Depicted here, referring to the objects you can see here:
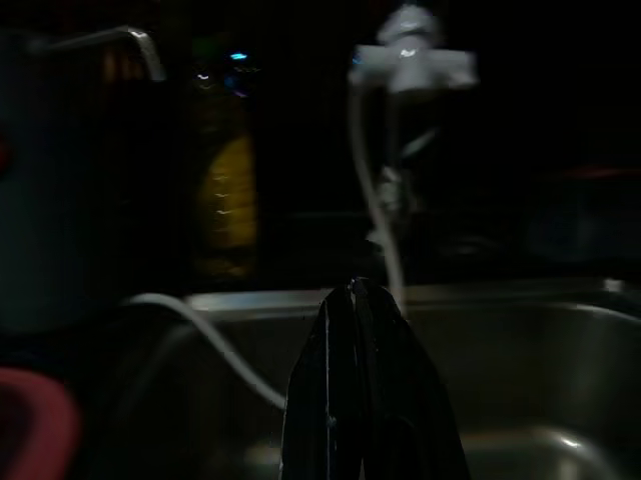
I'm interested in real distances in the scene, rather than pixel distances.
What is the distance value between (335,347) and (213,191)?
42.1cm

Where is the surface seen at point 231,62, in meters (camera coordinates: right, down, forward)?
(-0.095, -0.183, 0.438)

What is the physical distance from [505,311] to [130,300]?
0.401 m

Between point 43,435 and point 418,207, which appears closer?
point 43,435

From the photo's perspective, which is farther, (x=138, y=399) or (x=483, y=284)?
(x=483, y=284)

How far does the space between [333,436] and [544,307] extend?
0.466m

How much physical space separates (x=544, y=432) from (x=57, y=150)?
585mm

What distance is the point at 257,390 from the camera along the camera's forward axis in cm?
42.5

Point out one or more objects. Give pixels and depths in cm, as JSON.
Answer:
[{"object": "sink", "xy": [520, 351], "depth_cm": 46.2}]

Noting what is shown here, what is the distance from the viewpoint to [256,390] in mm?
426

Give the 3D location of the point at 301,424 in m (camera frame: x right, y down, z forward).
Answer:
(-0.003, 0.032, 0.066)

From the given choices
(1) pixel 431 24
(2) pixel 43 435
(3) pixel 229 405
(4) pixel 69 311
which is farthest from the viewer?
(3) pixel 229 405

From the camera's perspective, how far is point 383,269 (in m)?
0.484

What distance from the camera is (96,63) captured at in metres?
0.344

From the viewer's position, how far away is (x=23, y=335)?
0.342 m

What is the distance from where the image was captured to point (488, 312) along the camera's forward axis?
1.482 ft

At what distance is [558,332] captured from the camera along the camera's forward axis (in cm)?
45.1

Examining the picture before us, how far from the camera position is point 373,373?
2.79 inches
